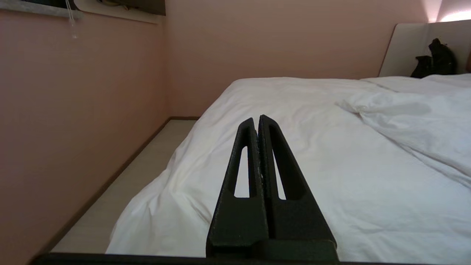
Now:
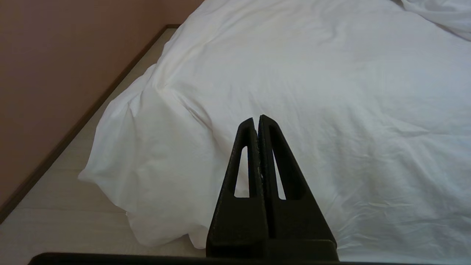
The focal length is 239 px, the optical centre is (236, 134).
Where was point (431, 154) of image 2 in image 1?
[389, 248]
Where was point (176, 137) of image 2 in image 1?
[184, 233]
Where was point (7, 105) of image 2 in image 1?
[27, 193]
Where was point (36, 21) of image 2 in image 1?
[68, 122]
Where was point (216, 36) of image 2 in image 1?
[217, 147]
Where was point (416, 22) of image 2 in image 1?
[371, 135]
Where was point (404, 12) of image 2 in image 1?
[362, 125]
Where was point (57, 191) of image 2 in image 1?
out of view
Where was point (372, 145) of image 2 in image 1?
[341, 241]
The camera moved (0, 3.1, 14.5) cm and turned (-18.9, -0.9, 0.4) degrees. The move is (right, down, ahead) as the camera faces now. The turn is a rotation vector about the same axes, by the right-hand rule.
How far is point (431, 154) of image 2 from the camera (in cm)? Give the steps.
Same point in image 1: (389, 248)
Lens distortion: small
Without the rotation = (389, 248) rotated by (18.9, 0.9, -0.4) degrees = (380, 161)
Parallax in x = 380 - 431 = -51 px
Pixels from centre = 380 - 236 = 144 px
Depth = (focal length * move right - pixels from centre * move ahead) / parallax = (239 * 0 - 144 * 14.5) / (-51) = (0 - 2088) / (-51) = -2088 / (-51) = 40.9 cm
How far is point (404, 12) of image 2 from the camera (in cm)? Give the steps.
Same point in image 1: (362, 125)
Lens distortion: small
Without the rotation = (362, 125) rotated by (18.9, 0.9, -0.4) degrees = (376, 41)
Parallax in y = 41 - 12 = 29 px
Pixels from centre = 41 - 134 = -93 px
Depth = (focal length * move down - pixels from centre * move ahead) / parallax = (239 * 3.1 - (-93) * 14.5) / 29 = (740.9 - (-1348.5)) / 29 = 2089.4 / 29 = 72.0 cm
